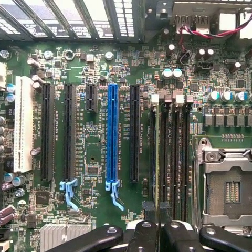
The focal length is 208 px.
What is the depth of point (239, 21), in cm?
17.5
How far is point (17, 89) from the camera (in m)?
0.183
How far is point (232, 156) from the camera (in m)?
0.197
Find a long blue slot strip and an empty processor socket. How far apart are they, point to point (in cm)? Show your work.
Long blue slot strip: pixel (112, 131), depth: about 19.2 cm
Empty processor socket: pixel (233, 184), depth: about 19.9 cm
Offset in the image plane: about 12.6 cm
Depth offset = 19.9 - 19.2 = 0.7 cm
Distance = sqrt(offset in the image plane^2 + depth offset^2) = sqrt(12.6^2 + 0.7^2) = 12.6 cm
